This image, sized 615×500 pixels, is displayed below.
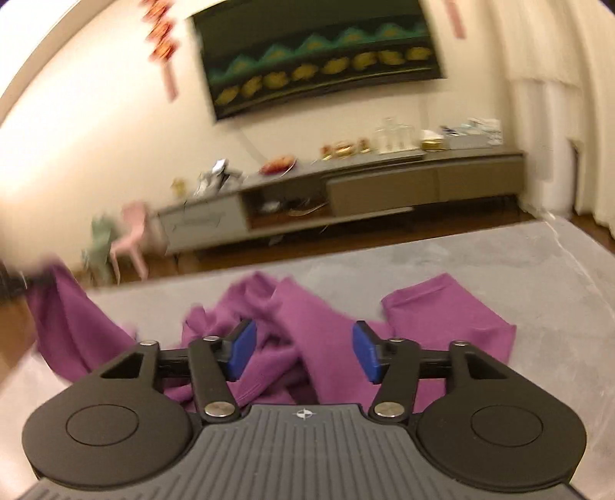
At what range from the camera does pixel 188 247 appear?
1.810 m

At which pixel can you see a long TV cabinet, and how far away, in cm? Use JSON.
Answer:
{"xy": [384, 185], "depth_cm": 145.1}

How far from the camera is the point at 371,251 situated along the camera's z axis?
1.814ft

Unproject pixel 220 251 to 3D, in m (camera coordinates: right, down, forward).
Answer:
(-0.616, -0.085, 1.957)

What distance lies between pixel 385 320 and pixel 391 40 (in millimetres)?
1637

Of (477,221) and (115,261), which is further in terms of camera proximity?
(115,261)

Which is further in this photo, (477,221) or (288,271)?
(477,221)

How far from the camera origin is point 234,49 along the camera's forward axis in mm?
1354

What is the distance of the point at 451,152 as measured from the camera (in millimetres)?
1389

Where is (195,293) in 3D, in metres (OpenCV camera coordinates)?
(-0.233, 0.062, 0.562)

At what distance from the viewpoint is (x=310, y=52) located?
4.390 ft

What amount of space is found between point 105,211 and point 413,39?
269.1cm

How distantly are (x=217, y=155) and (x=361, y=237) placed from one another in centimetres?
110.9

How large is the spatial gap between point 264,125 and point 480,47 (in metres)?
1.522

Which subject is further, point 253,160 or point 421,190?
point 253,160

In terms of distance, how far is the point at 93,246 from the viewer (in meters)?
1.952

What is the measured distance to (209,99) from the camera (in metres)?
1.538

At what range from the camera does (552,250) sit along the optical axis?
394 mm

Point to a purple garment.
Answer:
(307, 339)

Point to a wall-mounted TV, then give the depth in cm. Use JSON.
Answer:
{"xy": [319, 54], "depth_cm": 133.8}
